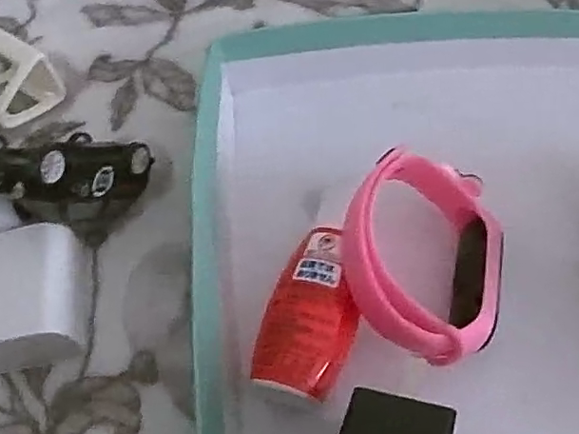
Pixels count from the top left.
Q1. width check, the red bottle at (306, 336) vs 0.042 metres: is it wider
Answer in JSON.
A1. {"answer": false}

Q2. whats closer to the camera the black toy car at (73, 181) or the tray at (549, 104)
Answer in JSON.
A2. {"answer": "black toy car"}

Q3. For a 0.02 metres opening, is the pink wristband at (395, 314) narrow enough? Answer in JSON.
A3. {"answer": false}

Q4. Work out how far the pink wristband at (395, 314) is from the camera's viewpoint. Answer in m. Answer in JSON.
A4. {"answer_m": 0.154}

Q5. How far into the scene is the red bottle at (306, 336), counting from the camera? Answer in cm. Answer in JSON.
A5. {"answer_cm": 16.3}

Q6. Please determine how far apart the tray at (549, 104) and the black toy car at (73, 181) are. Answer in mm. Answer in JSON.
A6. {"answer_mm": 182}

